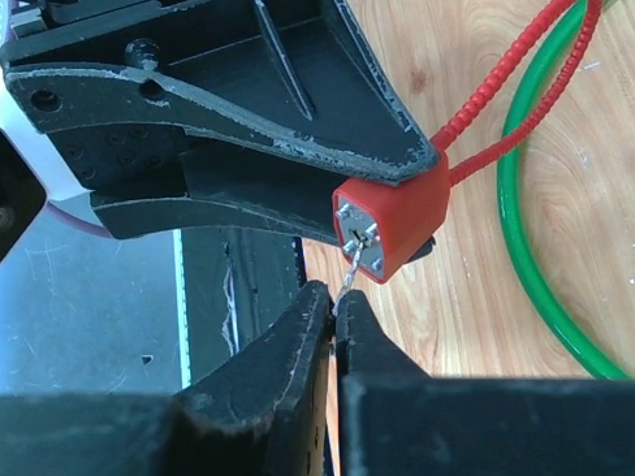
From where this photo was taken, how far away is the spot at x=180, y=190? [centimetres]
about 20.4 cm
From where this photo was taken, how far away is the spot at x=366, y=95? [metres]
about 0.158 m
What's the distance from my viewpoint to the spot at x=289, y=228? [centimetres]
about 18.9 cm
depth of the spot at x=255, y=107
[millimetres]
about 163 mm
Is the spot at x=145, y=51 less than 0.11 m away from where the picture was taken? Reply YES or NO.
NO
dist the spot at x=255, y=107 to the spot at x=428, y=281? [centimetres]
about 20.9 cm
